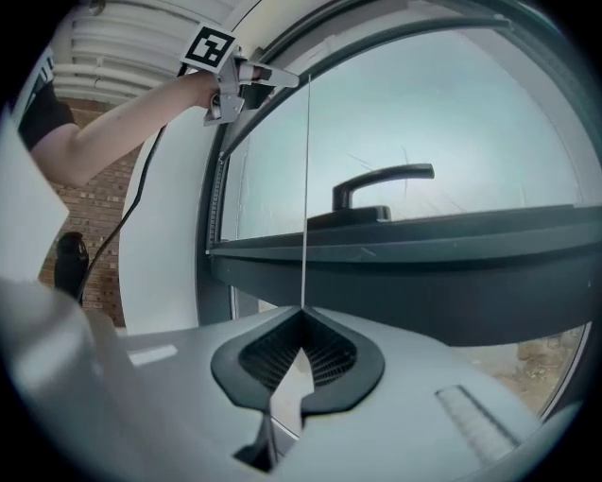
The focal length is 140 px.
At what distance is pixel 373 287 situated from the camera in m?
0.11

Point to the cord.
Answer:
(304, 249)

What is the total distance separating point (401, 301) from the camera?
9.8 centimetres

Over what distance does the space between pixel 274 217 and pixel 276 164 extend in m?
0.13

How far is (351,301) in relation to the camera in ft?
0.42

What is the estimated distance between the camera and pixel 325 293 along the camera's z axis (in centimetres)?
14.6

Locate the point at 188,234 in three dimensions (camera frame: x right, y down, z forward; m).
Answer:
(-0.359, -0.017, 0.385)

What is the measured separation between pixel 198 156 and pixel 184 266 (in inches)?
15.01

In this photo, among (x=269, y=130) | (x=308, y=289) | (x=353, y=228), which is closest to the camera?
(x=353, y=228)

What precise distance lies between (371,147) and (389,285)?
7.16 inches

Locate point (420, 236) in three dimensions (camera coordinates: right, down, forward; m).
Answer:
(0.094, -0.003, 0.093)

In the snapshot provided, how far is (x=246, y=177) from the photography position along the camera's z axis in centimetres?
41.0

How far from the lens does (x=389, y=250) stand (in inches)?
4.03

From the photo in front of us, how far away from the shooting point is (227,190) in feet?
1.33

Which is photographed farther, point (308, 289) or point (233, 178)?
point (233, 178)

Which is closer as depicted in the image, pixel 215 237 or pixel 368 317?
pixel 368 317

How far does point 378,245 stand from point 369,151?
147 mm

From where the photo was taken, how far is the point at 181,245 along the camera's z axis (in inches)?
14.54
